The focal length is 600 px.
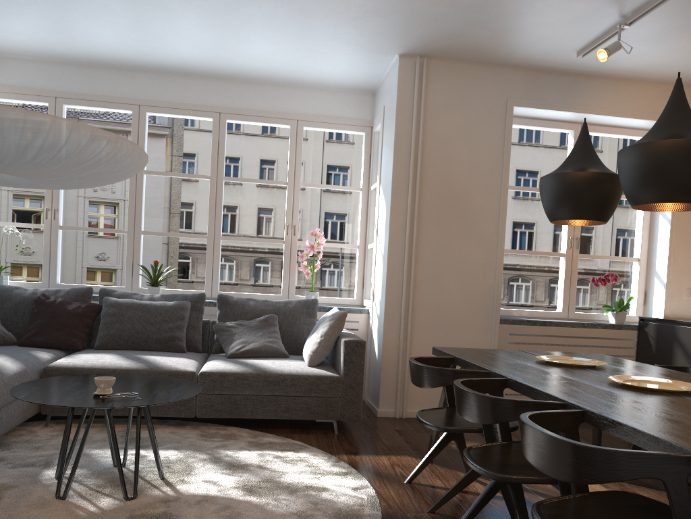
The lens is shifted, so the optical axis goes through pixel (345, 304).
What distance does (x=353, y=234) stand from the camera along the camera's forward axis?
2289 inches

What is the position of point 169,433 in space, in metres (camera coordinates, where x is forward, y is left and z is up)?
(3.80, 1.12, -0.82)

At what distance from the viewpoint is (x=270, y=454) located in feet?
11.4

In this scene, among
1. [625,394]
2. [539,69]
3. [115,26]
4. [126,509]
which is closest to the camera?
[625,394]

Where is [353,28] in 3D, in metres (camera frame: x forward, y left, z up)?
(4.12, -0.06, 1.91)

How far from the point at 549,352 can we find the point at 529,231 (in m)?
49.4

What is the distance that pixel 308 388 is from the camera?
3992 millimetres

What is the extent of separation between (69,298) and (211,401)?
158cm

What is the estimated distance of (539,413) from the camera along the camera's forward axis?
6.06 feet

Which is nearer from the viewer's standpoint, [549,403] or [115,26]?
[549,403]

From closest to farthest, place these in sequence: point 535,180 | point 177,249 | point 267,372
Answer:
1. point 267,372
2. point 535,180
3. point 177,249

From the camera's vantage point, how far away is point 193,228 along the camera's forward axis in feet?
195

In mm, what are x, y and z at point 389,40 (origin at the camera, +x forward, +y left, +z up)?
(4308, -314, 1900)

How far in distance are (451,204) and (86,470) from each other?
3.15 m

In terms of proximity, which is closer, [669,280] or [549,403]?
[549,403]

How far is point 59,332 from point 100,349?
0.31 metres

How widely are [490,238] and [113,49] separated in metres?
3.38

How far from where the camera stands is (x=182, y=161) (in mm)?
58272

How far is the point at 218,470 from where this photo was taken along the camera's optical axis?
315 centimetres

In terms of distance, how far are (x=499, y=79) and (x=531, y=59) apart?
0.90 ft

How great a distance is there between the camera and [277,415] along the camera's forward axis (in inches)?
157

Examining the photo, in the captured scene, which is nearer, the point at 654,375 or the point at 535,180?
the point at 654,375

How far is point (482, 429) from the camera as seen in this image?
2723 mm
